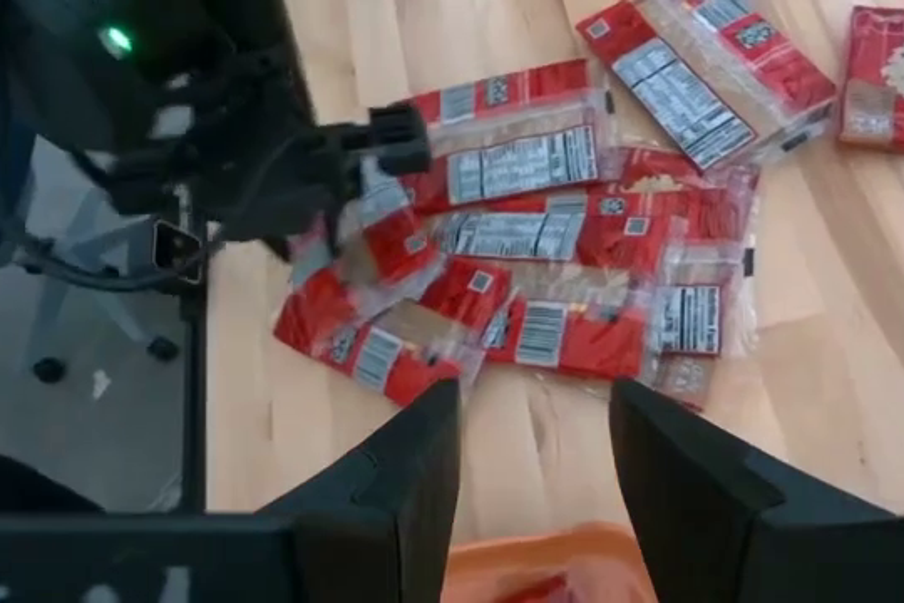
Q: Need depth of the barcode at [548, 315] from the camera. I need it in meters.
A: About 0.342 meters.
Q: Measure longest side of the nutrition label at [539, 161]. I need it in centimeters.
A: 10.5 centimeters end to end.
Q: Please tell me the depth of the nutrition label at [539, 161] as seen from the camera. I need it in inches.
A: Somewhere near 15.0 inches.
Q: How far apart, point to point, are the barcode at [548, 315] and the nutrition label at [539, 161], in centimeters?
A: 11.4 centimeters or so.
